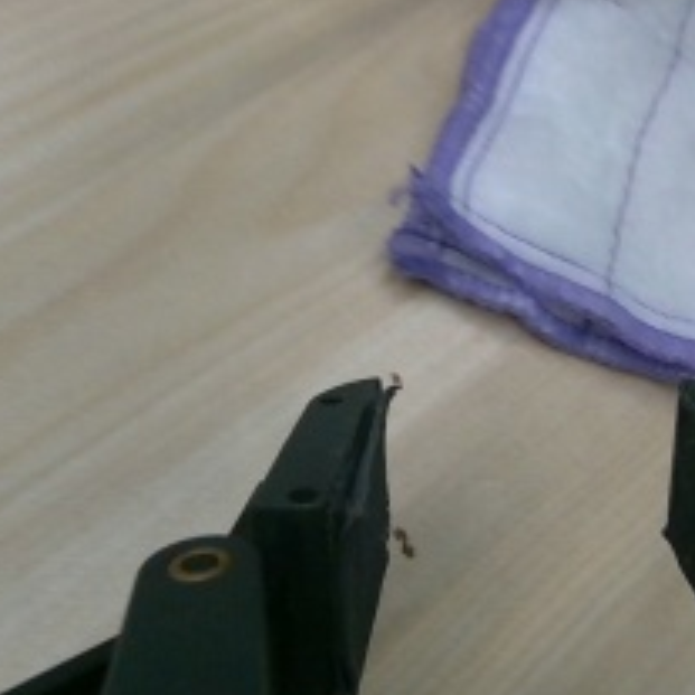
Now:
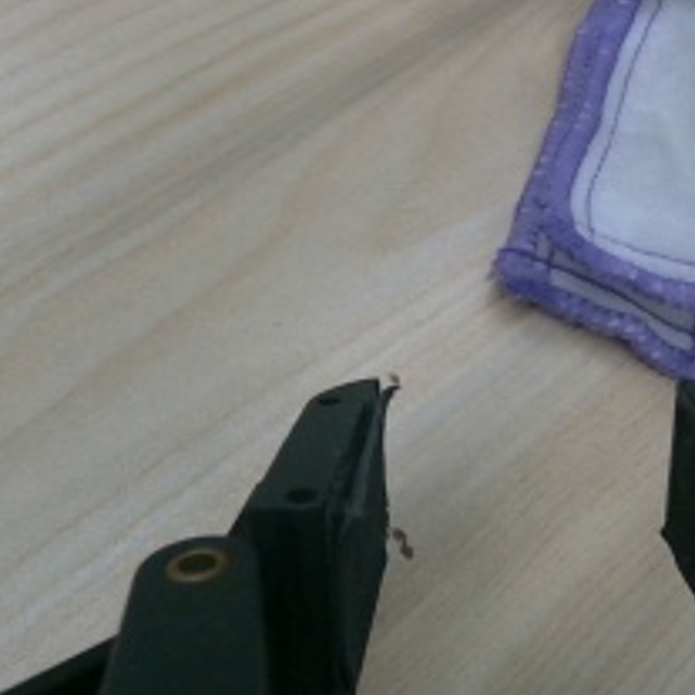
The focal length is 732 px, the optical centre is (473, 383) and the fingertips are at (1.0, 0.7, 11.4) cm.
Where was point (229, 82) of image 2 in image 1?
[133, 75]
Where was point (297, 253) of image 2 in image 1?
[193, 235]
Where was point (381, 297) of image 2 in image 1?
[274, 276]
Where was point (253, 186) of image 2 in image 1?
[151, 172]
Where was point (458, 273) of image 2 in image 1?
[351, 253]
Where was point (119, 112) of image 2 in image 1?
[21, 103]
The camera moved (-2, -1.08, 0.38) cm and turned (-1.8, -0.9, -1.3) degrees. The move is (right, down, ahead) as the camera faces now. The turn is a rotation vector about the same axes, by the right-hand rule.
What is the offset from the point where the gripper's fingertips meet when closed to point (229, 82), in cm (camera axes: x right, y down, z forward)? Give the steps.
In image 1: (133, 75)
Lens distortion: small
With the camera's turn undone = (133, 75) rotated by (1.8, 0.9, 1.3) degrees = (150, 42)
Disparity in x = 150 - 229 = -79 px
Pixels from centre = 150 - 473 = -323 px
Depth = (focal length × move right - pixels from centre × move ahead) / disparity = (732 × (-2) - (-323) × 0.38) / (-79) = (-1464 - (-122.74)) / (-79) = -1341.26 / (-79) = 17.0 cm
Right of the camera = (x - centre x) × depth / focal length = (229 - 473) × 17.0 / 732 = -5.7 cm
Down from the camera = (y - centre y) × depth / focal length = (82 - 383) × 17.0 / 732 = -7.0 cm
Offset = (right, down, depth) - fingertips = (-5.7, -7.0, 17.0) - (1.0, 0.7, 11.4) = (-6.7, -7.7, 5.6) cm
Is that point where the fingertips would close? no
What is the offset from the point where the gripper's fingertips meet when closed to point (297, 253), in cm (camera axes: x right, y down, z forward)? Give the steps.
In image 1: (193, 235)
Lens distortion: small
With the camera's turn undone = (193, 235) rotated by (1.8, 0.9, 1.3) degrees = (208, 206)
Disparity in x = 208 - 297 = -89 px
Pixels from centre = 208 - 473 = -265 px
Depth = (focal length × move right - pixels from centre × move ahead) / disparity = (732 × (-2) - (-265) × 0.38) / (-89) = (-1464 - (-100.7)) / (-89) = -1363.3 / (-89) = 15.3 cm
Right of the camera = (x - centre x) × depth / focal length = (297 - 473) × 15.3 / 732 = -3.7 cm
Down from the camera = (y - centre y) × depth / focal length = (253 - 383) × 15.3 / 732 = -2.7 cm
Offset = (right, down, depth) - fingertips = (-3.7, -2.7, 15.3) - (1.0, 0.7, 11.4) = (-4.7, -3.4, 3.9) cm
Is that point where the fingertips would close? no
